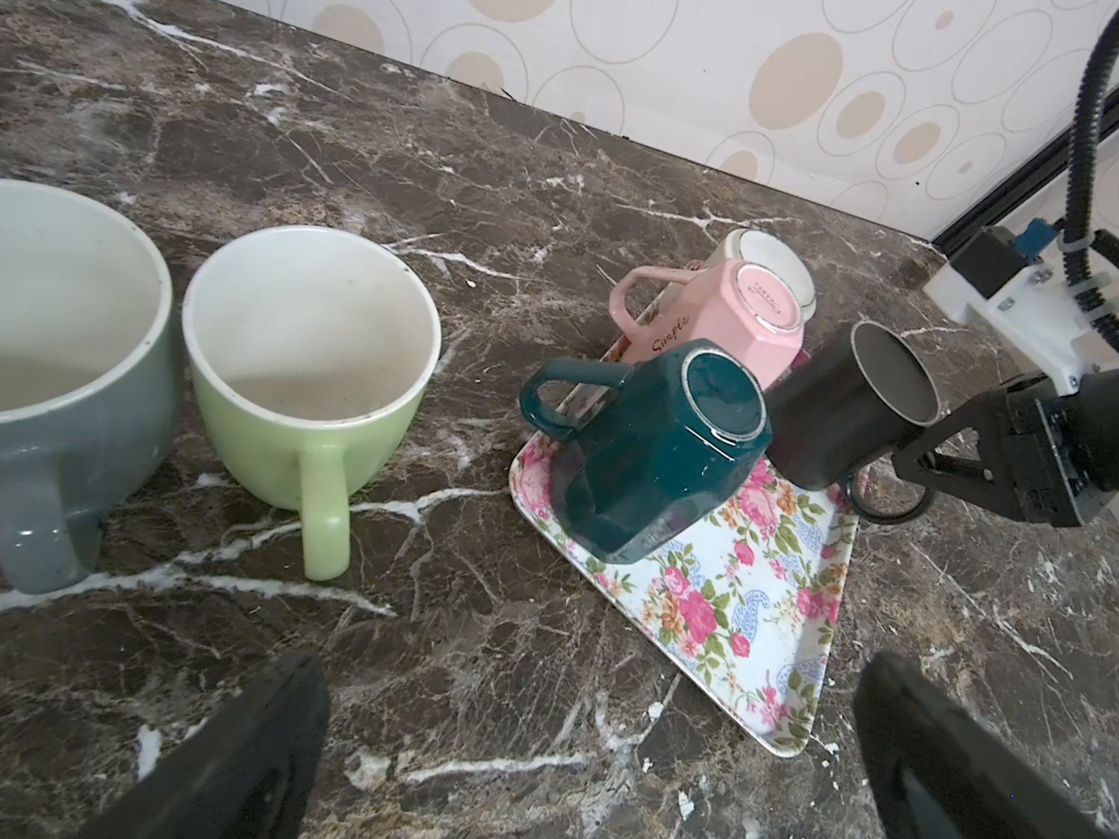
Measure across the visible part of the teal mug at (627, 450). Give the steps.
Real span ≈ 12.2 cm
Endpoints: (549, 474), (766, 408)
Apparent span = √((766 − 549)² + (474 − 408)²) = 227 px
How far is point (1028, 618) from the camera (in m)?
0.459
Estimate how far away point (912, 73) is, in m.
0.625
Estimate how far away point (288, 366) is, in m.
0.248
